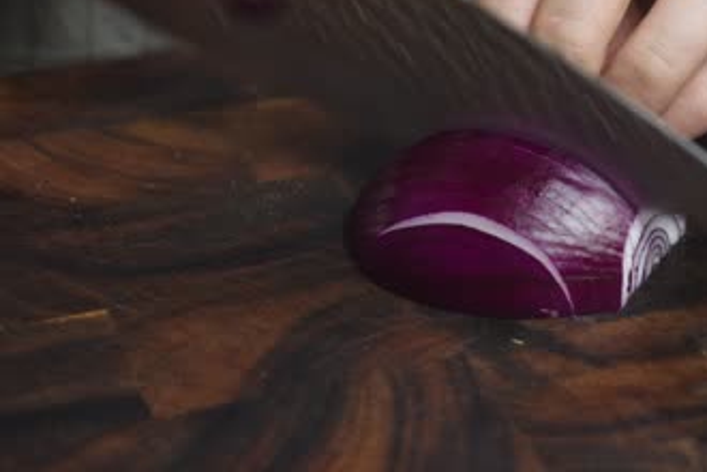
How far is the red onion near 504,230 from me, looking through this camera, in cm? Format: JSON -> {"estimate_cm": 51.2}
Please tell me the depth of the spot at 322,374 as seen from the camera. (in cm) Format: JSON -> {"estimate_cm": 49.4}
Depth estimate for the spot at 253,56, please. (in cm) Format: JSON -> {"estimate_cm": 54.5}
